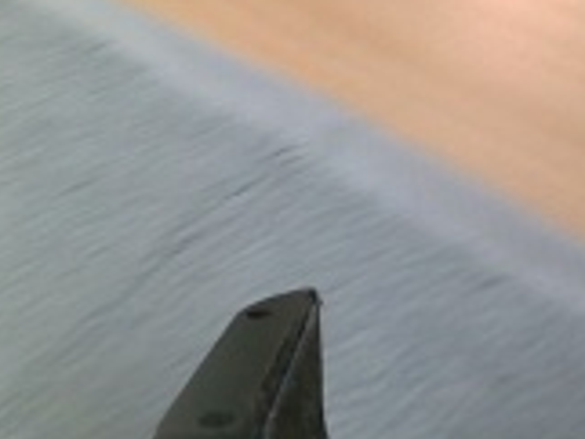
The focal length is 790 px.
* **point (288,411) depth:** 8 cm.
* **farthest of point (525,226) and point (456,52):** Point (456,52).
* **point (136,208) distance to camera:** 20 cm.
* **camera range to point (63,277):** 19 cm.
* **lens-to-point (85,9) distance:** 26 cm.
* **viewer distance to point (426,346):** 15 cm.
